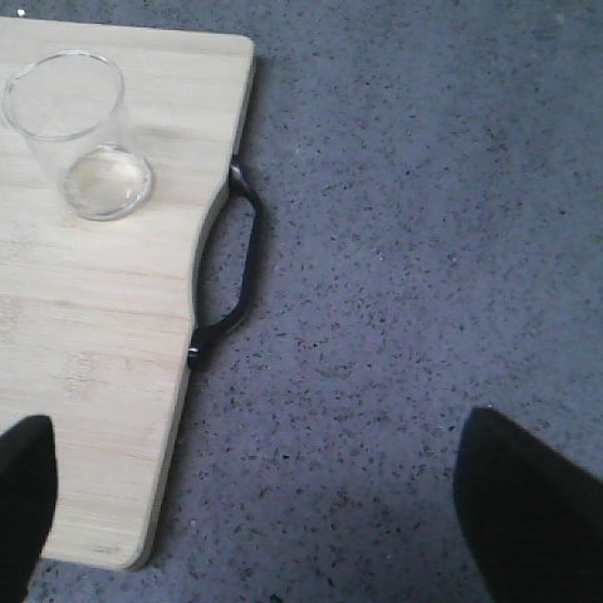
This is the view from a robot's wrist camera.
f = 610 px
required lateral move for the black handle at (205, 336): left
fingers to the black handle at (205, 336) forward along the approach axis (centimetres): 14.4
